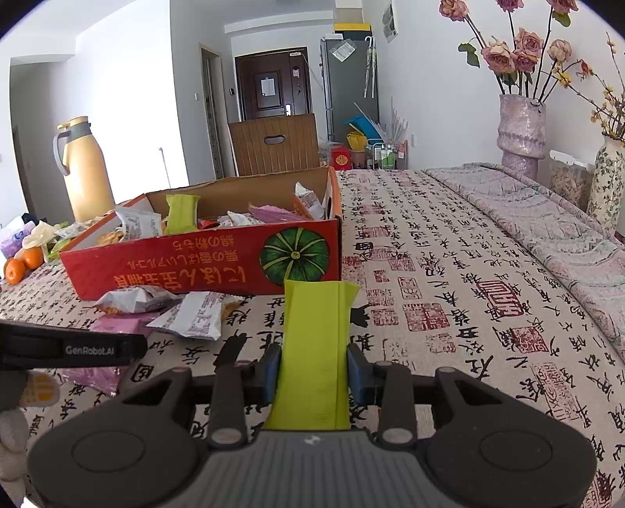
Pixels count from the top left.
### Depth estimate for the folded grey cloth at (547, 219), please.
0.366 m from the camera.

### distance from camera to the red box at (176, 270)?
0.250 m from the camera.

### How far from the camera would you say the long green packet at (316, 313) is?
I'd say 0.143 m.

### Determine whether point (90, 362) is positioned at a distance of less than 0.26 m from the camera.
Yes

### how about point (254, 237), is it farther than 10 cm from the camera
Yes

